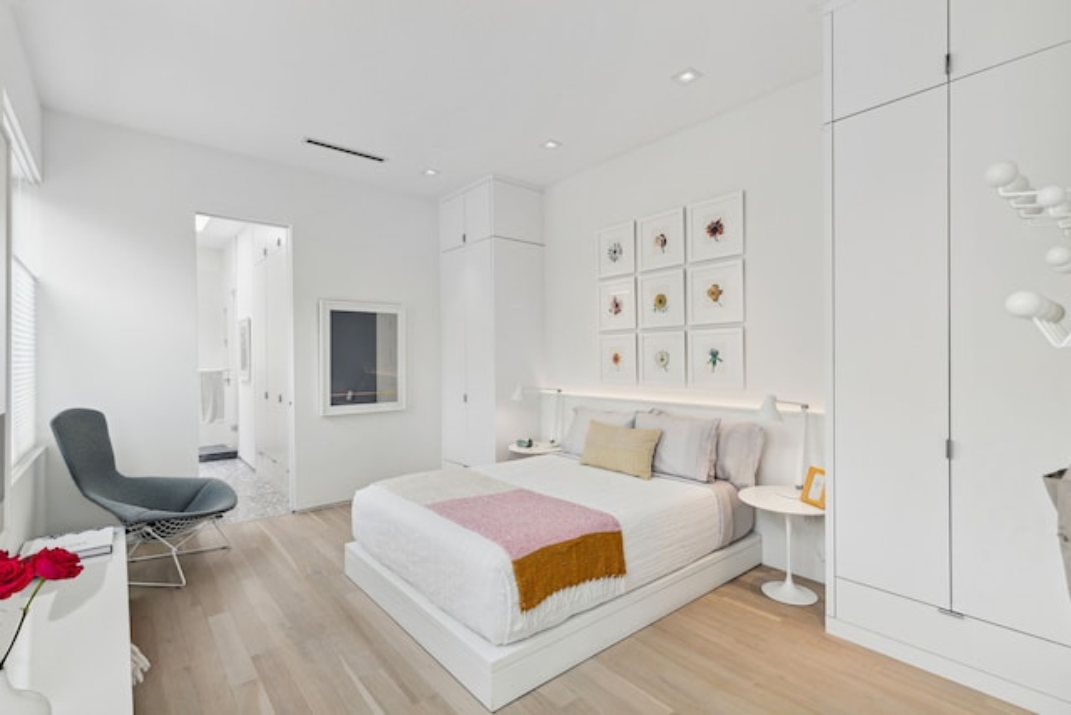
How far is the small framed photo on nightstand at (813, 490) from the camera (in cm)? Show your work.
Endpoints: (814, 465), (812, 506)
True span ≈ 22.5 cm
Apparent span = √((814 − 812)² + (506 − 465)²) = 41 px
Focal length ≈ 530 px
Distance from the camera = focal length × true span ÷ apparent span = 530 × 22.5 ÷ 41 = 290.9 cm
